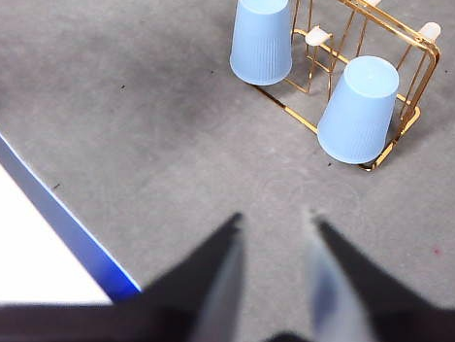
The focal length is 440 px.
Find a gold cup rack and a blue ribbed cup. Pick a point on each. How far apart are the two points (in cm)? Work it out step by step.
Gold cup rack: pixel (365, 8), depth ≈ 48.5 cm
Blue ribbed cup: pixel (261, 36), depth ≈ 49.8 cm
Offset across the image ≈ 11.9 cm
Depth offset = 49.8 − 48.5 = 1.3 cm
Total distance = √(offset across the image² + depth offset²) = √(11.9² + 1.3²) = 12.0 cm
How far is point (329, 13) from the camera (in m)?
0.687
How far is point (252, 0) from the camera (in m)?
0.480
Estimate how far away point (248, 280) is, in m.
0.475
